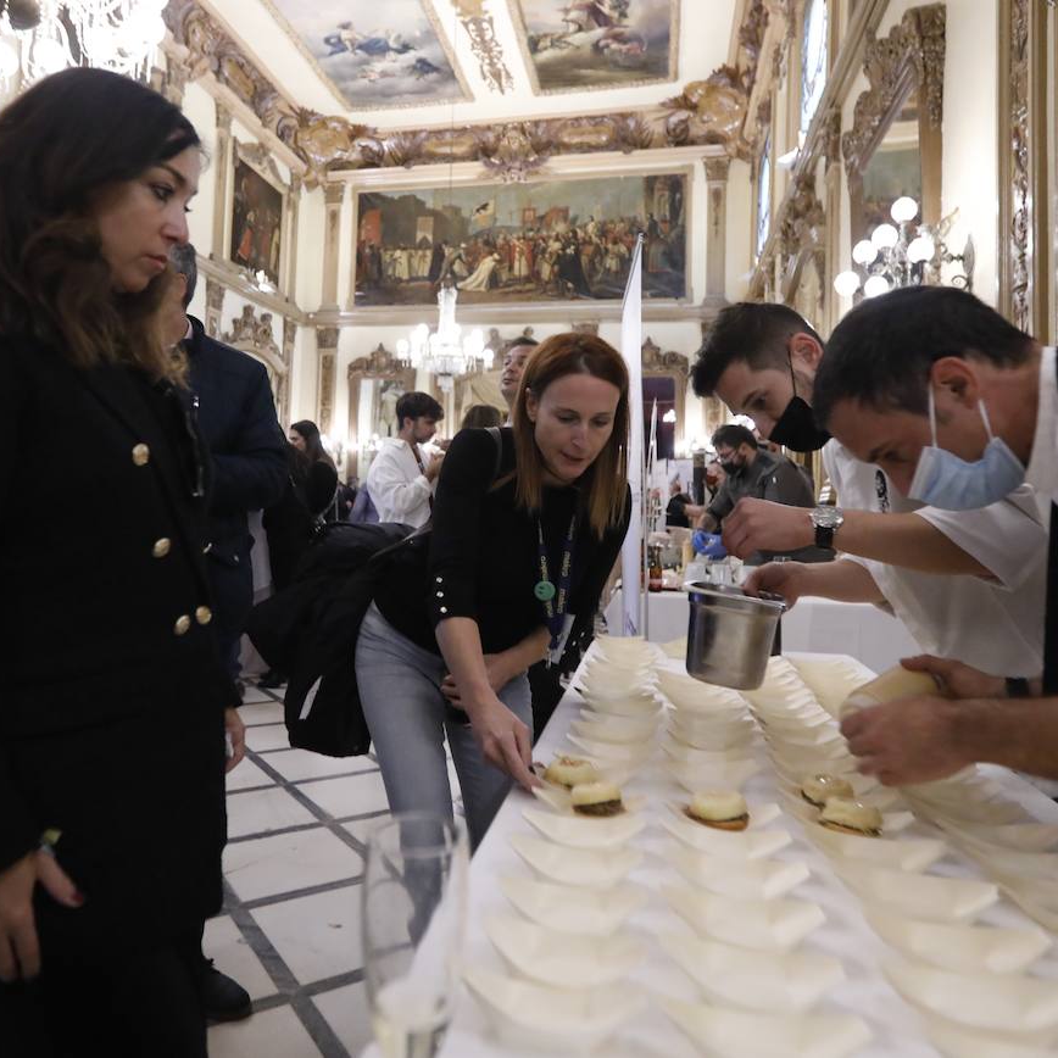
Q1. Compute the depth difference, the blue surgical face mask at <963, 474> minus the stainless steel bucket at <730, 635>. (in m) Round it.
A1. -0.3 m

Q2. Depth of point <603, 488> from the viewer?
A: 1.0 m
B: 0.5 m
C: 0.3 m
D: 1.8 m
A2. D

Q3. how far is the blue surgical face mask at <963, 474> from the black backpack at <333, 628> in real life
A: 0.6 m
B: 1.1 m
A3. B

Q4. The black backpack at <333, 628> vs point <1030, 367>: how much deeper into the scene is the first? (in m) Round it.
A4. 0.6 m

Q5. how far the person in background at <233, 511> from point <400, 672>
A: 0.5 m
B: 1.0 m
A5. A

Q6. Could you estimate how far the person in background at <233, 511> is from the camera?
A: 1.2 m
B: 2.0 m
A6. B

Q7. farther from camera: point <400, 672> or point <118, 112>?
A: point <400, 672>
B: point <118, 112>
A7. A

